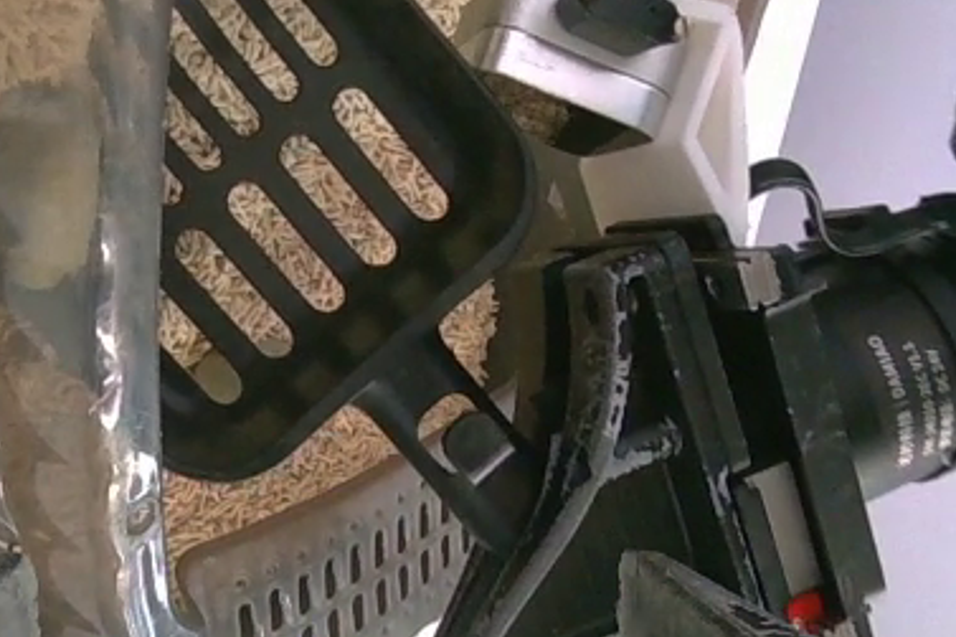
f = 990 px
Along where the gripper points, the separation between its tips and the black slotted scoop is 63 mm.
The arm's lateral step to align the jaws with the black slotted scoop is 10 mm to the right.
